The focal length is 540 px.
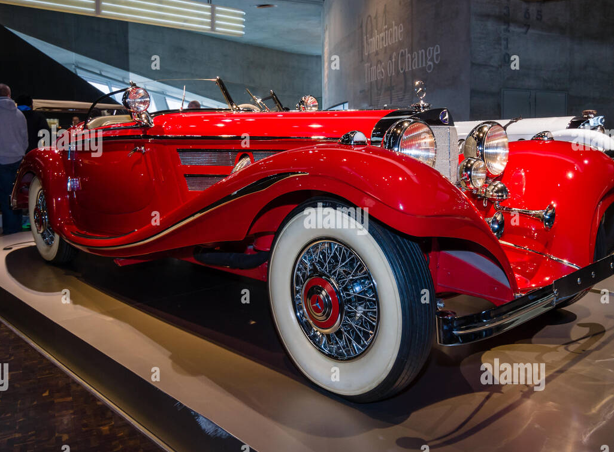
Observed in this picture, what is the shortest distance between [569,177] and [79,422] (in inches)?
96.3

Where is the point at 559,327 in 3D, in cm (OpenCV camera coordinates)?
(128, 51, 266)

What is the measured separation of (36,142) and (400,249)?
6753 mm

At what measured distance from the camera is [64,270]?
4.16 metres

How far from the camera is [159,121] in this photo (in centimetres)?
329

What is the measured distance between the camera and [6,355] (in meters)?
2.83

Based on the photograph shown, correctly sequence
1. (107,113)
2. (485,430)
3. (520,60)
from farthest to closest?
(520,60), (107,113), (485,430)

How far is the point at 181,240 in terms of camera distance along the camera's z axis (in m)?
2.56

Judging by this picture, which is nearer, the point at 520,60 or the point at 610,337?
the point at 610,337

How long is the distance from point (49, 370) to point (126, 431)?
82 centimetres

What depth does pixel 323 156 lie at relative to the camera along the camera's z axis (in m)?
1.90

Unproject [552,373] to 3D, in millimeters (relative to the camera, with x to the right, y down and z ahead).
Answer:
(991, 597, 2125)

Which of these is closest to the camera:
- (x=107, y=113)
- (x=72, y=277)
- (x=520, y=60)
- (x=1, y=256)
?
(x=72, y=277)

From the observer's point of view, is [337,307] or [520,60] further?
[520,60]

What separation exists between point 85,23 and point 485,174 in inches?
418

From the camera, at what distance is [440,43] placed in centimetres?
831

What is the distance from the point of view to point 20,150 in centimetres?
588

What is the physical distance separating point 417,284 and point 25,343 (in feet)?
7.65

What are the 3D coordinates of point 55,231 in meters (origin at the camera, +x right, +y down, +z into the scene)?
(-1.75, 0.04, 3.89)

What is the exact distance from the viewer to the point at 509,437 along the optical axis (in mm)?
1637

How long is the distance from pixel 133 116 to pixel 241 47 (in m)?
15.2

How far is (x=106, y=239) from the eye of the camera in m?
3.26
